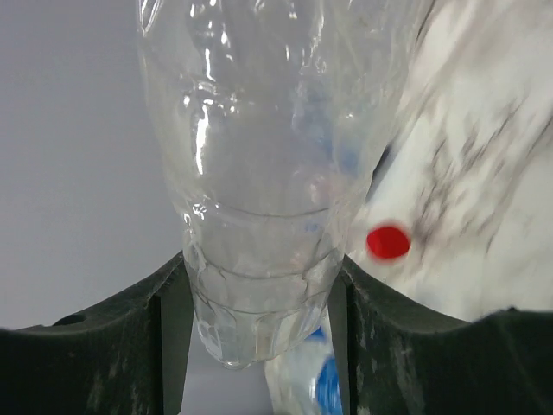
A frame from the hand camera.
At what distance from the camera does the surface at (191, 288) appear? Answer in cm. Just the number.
12.2
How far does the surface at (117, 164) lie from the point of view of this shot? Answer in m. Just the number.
0.372
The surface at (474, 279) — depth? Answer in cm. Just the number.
23.6
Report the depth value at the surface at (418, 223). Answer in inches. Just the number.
11.3
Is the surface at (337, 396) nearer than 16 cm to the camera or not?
Nope.
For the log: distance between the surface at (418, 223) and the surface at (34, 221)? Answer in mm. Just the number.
409
